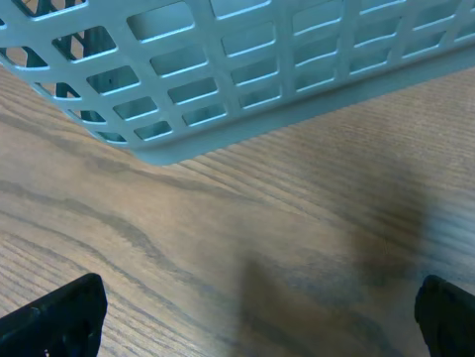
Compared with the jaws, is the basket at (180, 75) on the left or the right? left
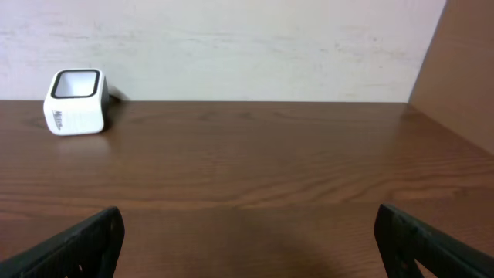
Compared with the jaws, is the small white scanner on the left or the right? left
